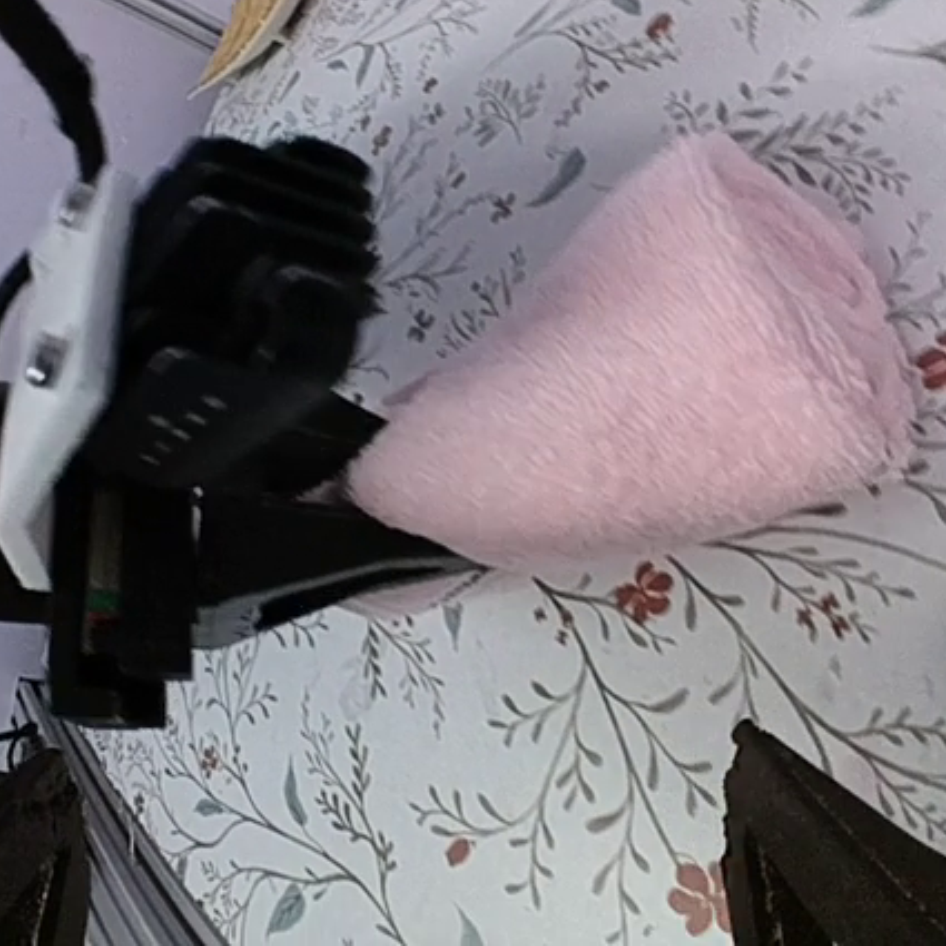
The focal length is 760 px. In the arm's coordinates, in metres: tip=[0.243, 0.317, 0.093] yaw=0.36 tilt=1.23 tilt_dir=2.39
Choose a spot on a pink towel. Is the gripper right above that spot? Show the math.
Pink towel: pixel (691, 383)
Going straight down, the gripper lands at: (723, 780)
Offset right in the picture ≈ 0.042 m, ignoring height (the point only appears left of the landing spot because of the viewpoint)
Offset up in the picture ≈ 0.052 m
Picture right, in the arm's axes = (cos(yaw), sin(yaw)) = (cos(0.36), sin(0.36)) = (0.936, 0.352)
Picture up, in the arm's axes = (-sin(yaw), cos(yaw)) = (-0.352, 0.936)
Move = offset right · picture right + offset up · picture up = 0.042 · (0.936, 0.352) + 0.052 · (-0.352, 0.936) = (0.021, 0.063) m
Target = tip + move = (0.243, 0.317) + (0.021, 0.063) = (0.264, 0.380) m
Length of the move = √(0.021² + 0.063²) = 0.066 m
Lined up (within 0.02 m)? 0.066 ≥ 0.02, so no
